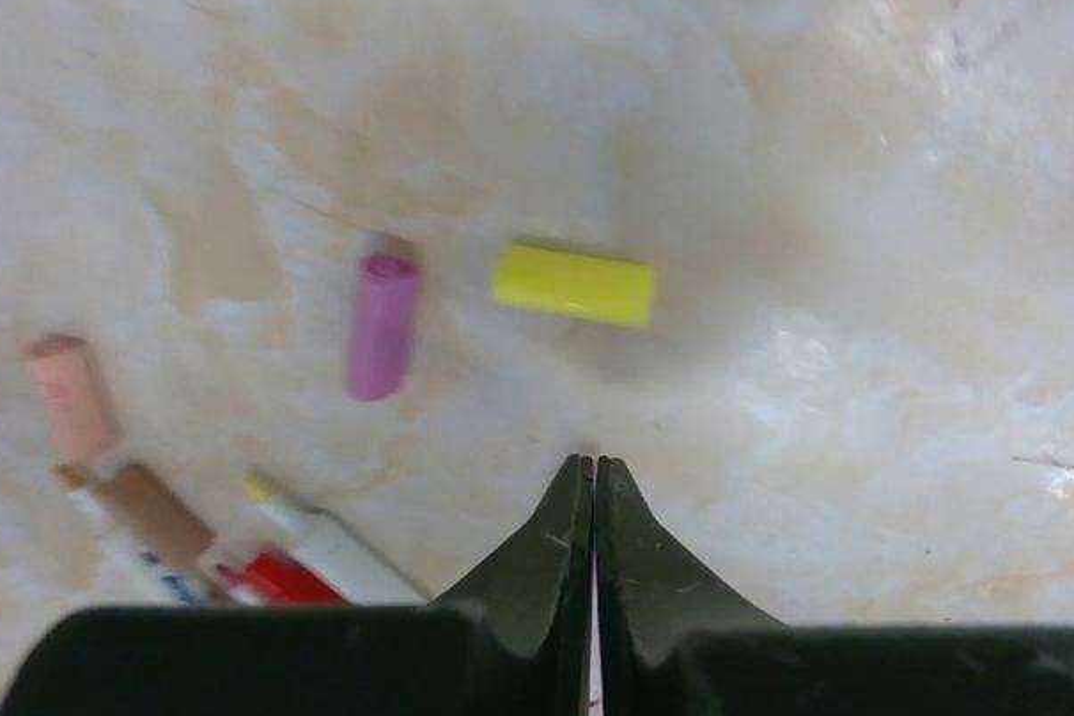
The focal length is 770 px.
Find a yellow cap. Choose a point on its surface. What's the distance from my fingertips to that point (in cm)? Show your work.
Where the fingertips would meet: at (595, 480), depth ~ 14.9 cm
Yellow cap: at (591, 287), depth ~ 14.7 cm
Forward = object depth - fingertip depth = 14.7 - 14.9 = -0.2 cm
Right of the fingertips ~ -0.1 cm
Down from the fingertips ~ -3.7 cm
Distance = sqrt(forward**2 + right**2 + down**2) = sqrt((-0.2)**2 + (-0.1)**2 + (-3.7)**2) = 3.7 cm
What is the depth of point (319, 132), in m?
0.15
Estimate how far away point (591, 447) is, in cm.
17.7
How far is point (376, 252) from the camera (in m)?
0.16
